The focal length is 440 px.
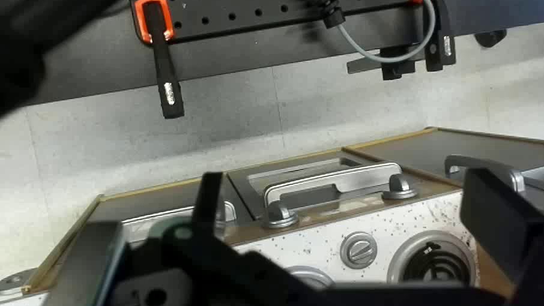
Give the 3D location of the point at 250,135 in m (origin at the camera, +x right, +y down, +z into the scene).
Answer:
(-0.058, -0.047, 1.150)

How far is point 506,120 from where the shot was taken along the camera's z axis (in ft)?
4.284

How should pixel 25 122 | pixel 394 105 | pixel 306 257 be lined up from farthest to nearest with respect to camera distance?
1. pixel 394 105
2. pixel 25 122
3. pixel 306 257

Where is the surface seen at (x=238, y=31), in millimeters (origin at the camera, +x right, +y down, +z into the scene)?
(-42, -151, 540)

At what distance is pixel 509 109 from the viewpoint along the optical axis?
1303 millimetres

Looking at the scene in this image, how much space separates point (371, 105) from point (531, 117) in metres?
0.511

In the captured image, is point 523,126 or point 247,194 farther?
point 523,126

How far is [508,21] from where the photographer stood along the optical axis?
0.610 m

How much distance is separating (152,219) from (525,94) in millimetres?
1149

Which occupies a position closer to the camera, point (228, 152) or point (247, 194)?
point (247, 194)

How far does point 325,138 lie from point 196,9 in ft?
2.397

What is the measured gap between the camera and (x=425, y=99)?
124.6cm

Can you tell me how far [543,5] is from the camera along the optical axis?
0.618 m

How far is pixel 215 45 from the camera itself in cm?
54.0

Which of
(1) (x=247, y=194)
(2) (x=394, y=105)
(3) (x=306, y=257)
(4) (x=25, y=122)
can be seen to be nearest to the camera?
(3) (x=306, y=257)

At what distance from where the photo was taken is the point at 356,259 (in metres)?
0.613

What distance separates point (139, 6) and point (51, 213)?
2.487 feet

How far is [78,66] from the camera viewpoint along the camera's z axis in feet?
1.698

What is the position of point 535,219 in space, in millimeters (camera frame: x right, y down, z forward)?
(70, 18, 119)

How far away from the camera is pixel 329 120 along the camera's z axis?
119.4 centimetres

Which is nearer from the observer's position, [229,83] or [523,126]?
[229,83]

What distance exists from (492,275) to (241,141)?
673 millimetres

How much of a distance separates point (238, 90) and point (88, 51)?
0.631 m
